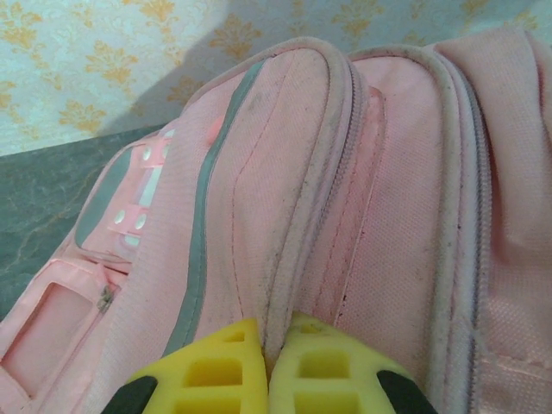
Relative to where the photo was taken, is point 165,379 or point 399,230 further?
point 399,230

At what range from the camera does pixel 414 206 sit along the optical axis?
4.05 inches

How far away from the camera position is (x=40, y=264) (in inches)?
14.84

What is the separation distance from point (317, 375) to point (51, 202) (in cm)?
44.8

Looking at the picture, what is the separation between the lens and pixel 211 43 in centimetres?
38.2

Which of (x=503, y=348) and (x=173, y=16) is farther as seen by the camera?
(x=173, y=16)

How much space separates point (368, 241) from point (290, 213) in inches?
1.18

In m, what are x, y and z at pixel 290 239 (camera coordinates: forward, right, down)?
(0.086, 0.005, 0.008)

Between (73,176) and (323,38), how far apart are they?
356 mm

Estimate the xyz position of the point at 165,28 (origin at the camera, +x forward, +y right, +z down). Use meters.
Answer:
(0.357, -0.113, -0.191)

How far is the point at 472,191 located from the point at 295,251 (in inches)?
2.16

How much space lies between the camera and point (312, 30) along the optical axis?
39.0 cm

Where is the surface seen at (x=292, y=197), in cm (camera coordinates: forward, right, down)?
(9.2, 0.6, -0.3)

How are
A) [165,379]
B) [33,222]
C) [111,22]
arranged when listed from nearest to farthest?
1. [165,379]
2. [111,22]
3. [33,222]

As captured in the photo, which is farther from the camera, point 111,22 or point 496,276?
point 111,22

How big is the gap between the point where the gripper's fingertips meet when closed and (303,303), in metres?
0.011

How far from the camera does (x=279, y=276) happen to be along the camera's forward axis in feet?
0.272

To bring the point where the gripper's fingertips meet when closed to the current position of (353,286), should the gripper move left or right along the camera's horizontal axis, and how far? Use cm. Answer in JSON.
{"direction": "right", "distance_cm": 2.3}

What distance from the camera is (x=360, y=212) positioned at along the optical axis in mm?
107

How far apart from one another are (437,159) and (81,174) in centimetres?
44.3

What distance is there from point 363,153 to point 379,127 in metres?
0.015

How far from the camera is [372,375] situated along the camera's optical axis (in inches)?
2.41

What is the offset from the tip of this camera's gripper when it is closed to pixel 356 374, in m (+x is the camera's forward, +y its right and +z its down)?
(-0.031, 0.014, -0.004)

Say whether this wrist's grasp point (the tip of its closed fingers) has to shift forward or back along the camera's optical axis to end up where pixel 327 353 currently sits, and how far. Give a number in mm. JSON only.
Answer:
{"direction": "back", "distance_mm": 23}

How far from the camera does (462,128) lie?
105 millimetres

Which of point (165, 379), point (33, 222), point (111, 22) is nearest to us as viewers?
point (165, 379)

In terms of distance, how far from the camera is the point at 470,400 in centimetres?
8.0
